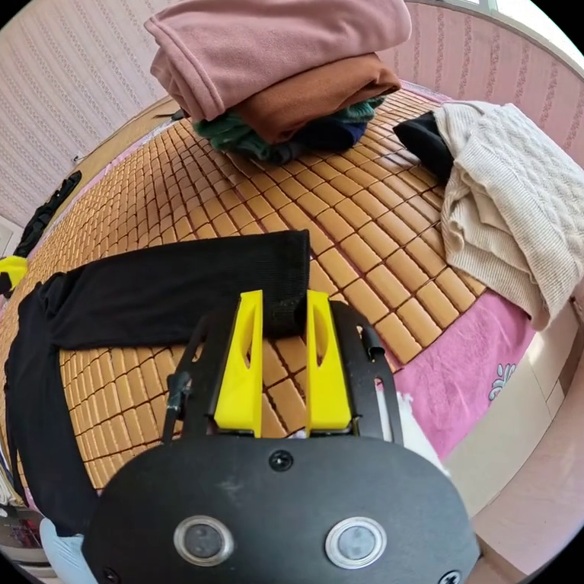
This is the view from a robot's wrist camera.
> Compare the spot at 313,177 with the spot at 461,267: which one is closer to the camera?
The spot at 461,267
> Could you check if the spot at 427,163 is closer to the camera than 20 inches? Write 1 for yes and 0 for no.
1
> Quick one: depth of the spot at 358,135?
~8.8 inches
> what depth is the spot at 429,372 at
~5.1 inches
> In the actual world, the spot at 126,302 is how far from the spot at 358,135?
~13.7 inches
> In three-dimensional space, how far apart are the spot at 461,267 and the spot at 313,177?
~7.1 inches
